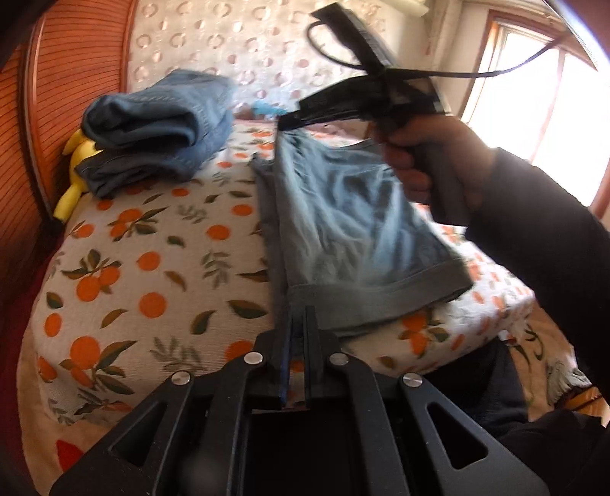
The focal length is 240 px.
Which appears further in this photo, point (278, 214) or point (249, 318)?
point (278, 214)

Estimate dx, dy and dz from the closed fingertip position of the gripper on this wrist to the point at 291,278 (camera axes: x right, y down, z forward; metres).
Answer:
(-0.005, -0.019, 0.032)

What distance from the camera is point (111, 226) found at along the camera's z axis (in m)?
0.168

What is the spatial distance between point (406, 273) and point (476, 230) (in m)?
0.081

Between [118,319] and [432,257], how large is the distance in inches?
11.31

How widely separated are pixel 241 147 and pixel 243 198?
0.154 metres

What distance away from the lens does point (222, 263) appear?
173 millimetres

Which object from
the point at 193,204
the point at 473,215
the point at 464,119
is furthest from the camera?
the point at 464,119

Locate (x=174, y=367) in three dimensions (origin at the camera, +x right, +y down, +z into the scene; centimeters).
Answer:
(-7.2, 6.4, 11.1)

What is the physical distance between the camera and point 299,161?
27.8 cm

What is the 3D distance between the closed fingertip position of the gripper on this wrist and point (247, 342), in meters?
0.037

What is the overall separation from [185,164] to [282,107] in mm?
2035

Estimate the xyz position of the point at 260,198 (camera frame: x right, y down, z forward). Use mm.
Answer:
(-41, -61, 240)

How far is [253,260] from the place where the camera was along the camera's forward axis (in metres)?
0.182

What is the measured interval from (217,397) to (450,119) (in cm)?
21.8

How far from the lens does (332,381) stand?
73 millimetres

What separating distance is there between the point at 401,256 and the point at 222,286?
0.166m

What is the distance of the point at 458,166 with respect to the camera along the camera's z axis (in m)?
0.152

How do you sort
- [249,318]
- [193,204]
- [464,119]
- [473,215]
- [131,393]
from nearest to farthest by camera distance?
[131,393] → [249,318] → [473,215] → [193,204] → [464,119]

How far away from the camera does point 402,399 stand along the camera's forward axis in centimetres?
6.1

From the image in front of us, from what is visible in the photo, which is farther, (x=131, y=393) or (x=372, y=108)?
(x=372, y=108)

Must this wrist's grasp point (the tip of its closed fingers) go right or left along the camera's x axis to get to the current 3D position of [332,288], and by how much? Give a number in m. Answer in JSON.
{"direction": "right", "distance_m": 0.024}

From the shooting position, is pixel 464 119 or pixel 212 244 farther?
pixel 464 119

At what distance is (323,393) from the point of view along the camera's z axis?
0.223ft

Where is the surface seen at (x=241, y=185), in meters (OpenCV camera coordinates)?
(-0.066, -0.080, 0.255)

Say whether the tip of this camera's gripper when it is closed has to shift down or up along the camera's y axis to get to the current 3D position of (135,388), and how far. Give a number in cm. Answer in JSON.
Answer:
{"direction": "down", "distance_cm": 4.1}

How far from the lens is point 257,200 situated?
239 millimetres
